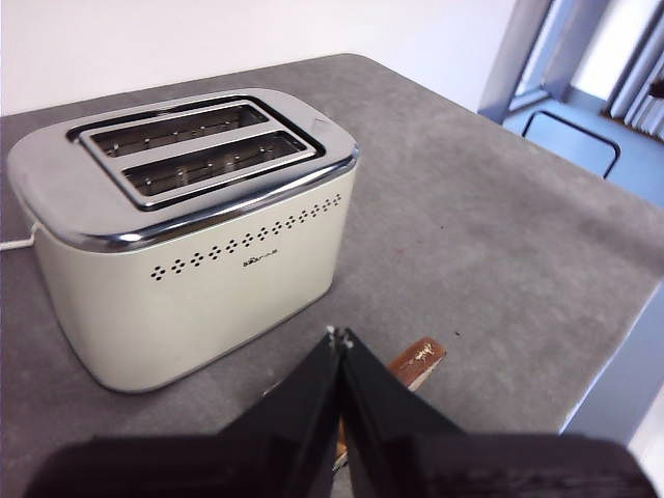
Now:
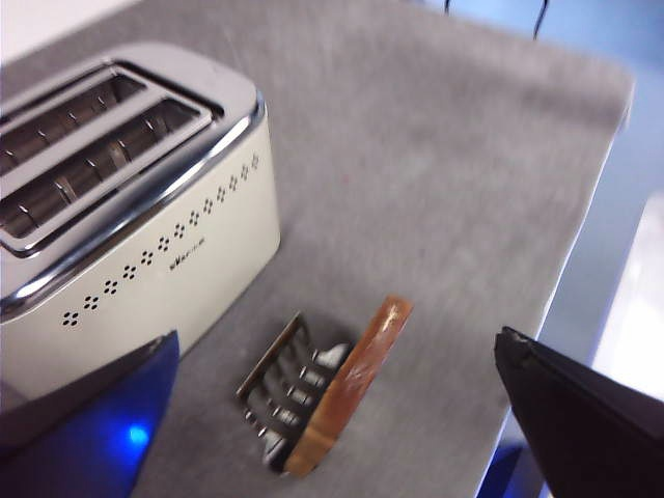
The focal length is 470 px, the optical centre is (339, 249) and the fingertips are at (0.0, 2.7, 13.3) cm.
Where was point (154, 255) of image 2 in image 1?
[237, 246]
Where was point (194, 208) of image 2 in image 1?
[280, 218]
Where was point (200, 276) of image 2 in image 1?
[263, 283]
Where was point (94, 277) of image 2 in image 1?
[189, 245]
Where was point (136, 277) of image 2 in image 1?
[218, 259]
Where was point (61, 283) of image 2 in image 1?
[163, 239]
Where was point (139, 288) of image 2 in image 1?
[216, 271]
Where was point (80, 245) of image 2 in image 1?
[188, 215]
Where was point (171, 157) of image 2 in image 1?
[275, 172]
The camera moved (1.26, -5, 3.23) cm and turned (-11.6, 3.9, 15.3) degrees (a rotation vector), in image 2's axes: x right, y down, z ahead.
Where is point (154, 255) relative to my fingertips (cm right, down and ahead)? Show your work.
Same point in image 1: (237, 246)
Lens distortion: small
Corrected for the turn = (237, 246) rotated by (11.6, -3.9, -15.3) degrees = (191, 182)
Shift in y = 182 − 255 = -73 px
Pixels from centre = 182 − 249 = -67 px
Depth = (focal length × move down − pixels from centre × move ahead) / shift = (470 × (-5) − (-67) × 3.23) / (-73) = (-2350 − (-216.41)) / (-73) = -2133.59 / (-73) = 29.2 cm
Right of the camera = (x − centre x) × depth / focal length = (154 − 339) × 29.2 / 470 = -11.5 cm
Down from the camera = (y − centre y) × depth / focal length = (255 − 249) × 29.2 / 470 = 0.4 cm
From the fingertips = (right, down, depth) − fingertips = (-11.5, 0.4, 29.2) − (0.0, 2.7, 13.3) = (-11.5, -2.3, 15.9) cm
Between the fingers? no
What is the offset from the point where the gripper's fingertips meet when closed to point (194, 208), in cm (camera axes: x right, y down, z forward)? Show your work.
Same point in image 1: (280, 218)
Lens distortion: small
Corrected for the turn = (280, 218) rotated by (11.6, -3.9, -15.3) degrees = (226, 142)
Shift in y = 142 − 208 = -66 px
Pixels from centre = 142 − 249 = -107 px
Depth = (focal length × move down − pixels from centre × move ahead) / shift = (470 × (-5) − (-107) × 3.23) / (-66) = (-2350 − (-345.61)) / (-66) = -2004.39 / (-66) = 30.4 cm
Right of the camera = (x − centre x) × depth / focal length = (194 − 339) × 30.4 / 470 = -9.4 cm
Down from the camera = (y − centre y) × depth / focal length = (208 − 249) × 30.4 / 470 = -2.7 cm
From the fingertips = (right, down, depth) − fingertips = (-9.4, -2.7, 30.4) − (0.0, 2.7, 13.3) = (-9.4, -5.4, 17.1) cm
Between the fingers? no
